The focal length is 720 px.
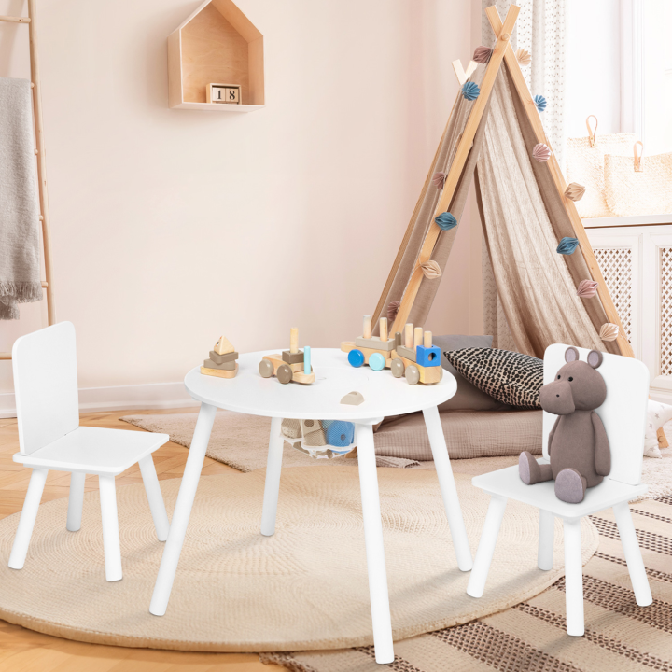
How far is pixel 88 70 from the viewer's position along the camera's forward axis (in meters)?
3.33

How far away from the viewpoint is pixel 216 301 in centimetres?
362

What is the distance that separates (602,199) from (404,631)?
2.65 m

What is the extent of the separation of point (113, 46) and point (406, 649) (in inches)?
119

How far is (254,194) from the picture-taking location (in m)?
3.64

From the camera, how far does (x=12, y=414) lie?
131 inches

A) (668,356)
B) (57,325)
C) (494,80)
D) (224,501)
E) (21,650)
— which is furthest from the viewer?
(668,356)

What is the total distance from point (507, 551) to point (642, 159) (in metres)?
2.28

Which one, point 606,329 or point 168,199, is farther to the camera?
point 168,199

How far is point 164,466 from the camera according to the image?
2.56m

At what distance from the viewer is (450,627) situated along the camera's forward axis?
4.76 feet

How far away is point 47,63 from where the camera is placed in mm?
3273

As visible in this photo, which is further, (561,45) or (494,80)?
(561,45)

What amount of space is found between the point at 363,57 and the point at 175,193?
1.23 meters

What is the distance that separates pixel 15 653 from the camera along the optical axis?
1.38 m

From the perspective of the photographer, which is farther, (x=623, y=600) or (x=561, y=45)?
(x=561, y=45)

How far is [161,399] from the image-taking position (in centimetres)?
357

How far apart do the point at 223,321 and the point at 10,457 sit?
4.20ft

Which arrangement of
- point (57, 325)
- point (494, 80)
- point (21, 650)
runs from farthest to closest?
point (494, 80) > point (57, 325) > point (21, 650)

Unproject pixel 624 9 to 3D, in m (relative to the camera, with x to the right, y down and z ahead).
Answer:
(1.47, -1.66, 3.67)

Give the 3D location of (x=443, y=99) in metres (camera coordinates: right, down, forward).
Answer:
(0.59, -1.30, 3.95)

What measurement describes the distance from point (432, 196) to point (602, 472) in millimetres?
1746

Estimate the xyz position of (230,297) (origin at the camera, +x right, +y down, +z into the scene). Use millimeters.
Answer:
(-536, -196, 3645)
